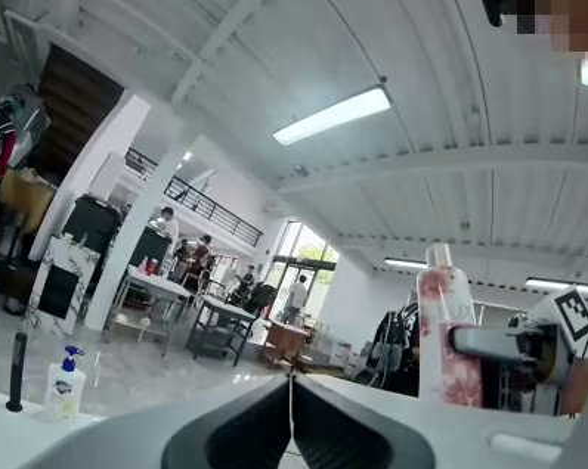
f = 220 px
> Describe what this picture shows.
A tilted wide-angle view of a large white workshop-like room, with dark gripper fingers at the bottom, a pink floral bottle held by another gripper on the right, and people and tables in the background.
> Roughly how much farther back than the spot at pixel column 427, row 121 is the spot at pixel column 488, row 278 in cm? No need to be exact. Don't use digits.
one hundred eighty-eight centimetres
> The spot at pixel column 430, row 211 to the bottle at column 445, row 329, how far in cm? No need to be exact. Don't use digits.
three hundred twenty-one centimetres
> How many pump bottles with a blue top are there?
There is one pump bottle with a blue top.
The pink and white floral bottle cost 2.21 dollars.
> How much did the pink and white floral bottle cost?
It cost 2.21 dollars.
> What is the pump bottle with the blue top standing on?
It is standing on a white surface.
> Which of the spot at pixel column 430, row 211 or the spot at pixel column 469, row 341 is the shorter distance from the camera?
the spot at pixel column 469, row 341
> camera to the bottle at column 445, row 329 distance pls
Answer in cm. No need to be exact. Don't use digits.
eighteen centimetres
